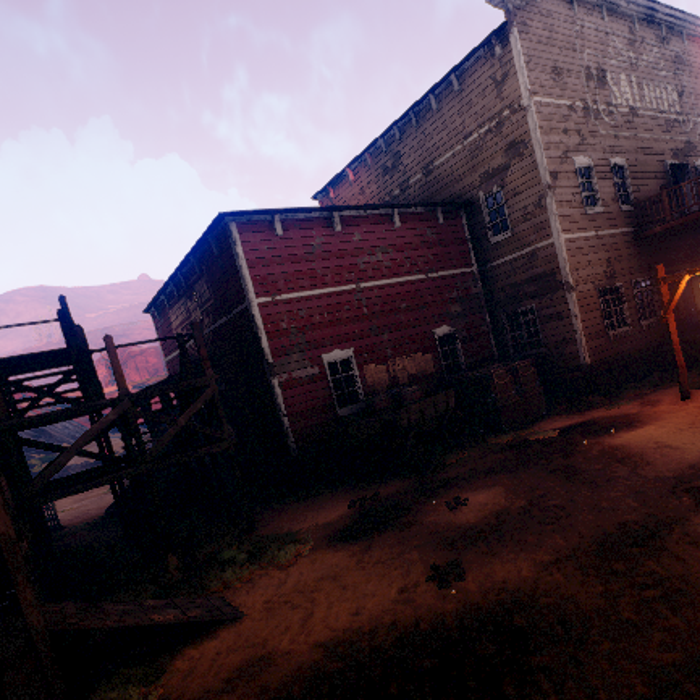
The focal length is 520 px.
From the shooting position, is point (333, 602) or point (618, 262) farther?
point (618, 262)

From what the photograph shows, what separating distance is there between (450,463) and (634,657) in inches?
335

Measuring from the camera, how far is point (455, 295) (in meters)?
16.7

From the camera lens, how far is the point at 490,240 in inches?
678

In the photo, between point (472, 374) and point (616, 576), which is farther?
point (472, 374)

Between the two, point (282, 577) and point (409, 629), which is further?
point (282, 577)

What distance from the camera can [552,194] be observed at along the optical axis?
15277mm

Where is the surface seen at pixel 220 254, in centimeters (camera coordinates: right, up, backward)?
(-333, 241, -1412)

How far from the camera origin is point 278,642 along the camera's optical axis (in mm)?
5576

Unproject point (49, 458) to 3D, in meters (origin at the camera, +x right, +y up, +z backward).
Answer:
(-19.40, -7.17, -34.34)

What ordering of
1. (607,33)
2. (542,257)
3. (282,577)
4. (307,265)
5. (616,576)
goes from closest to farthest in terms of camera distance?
1. (616,576)
2. (282,577)
3. (307,265)
4. (542,257)
5. (607,33)

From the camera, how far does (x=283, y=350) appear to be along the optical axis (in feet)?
44.0

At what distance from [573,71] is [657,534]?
15.8 m

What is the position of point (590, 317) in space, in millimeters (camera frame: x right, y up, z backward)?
(7334, 949, -15460)

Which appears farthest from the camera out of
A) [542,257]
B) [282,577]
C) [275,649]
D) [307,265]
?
[542,257]

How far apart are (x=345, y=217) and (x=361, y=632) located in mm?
11829

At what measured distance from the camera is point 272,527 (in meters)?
10.6

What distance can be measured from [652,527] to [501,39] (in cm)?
1488

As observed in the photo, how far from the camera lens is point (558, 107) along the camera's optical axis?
634 inches

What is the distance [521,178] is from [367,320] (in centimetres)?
647

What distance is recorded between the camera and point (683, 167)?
20004mm

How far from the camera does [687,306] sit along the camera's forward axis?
893 inches

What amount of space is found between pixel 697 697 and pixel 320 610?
4.08 metres
